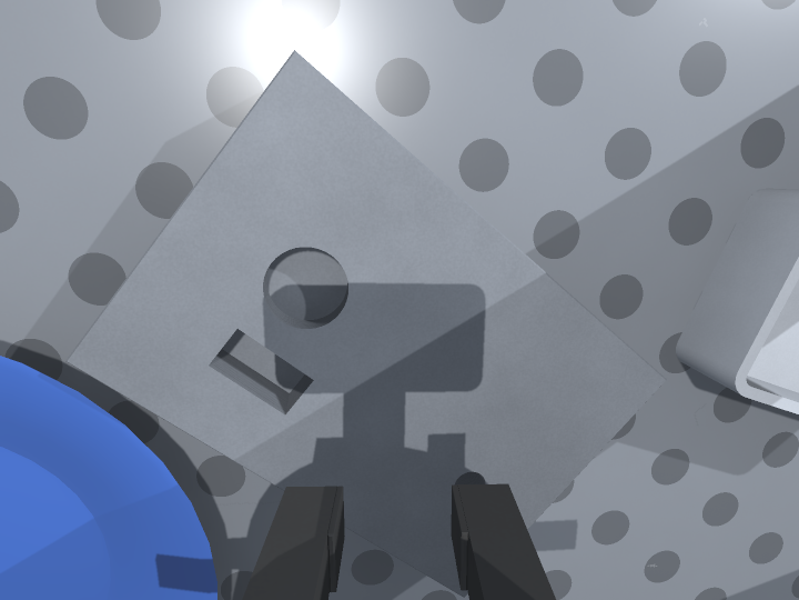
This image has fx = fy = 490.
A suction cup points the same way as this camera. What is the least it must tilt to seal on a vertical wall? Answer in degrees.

about 73 deg

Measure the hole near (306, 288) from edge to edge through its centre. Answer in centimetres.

about 2.4cm

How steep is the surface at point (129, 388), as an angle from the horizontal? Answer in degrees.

about 0 deg

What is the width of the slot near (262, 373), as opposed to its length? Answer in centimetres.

about 1.4cm

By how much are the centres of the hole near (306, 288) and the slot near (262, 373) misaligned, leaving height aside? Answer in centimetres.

about 2.8cm

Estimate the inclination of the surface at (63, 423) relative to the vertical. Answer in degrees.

about 67 deg

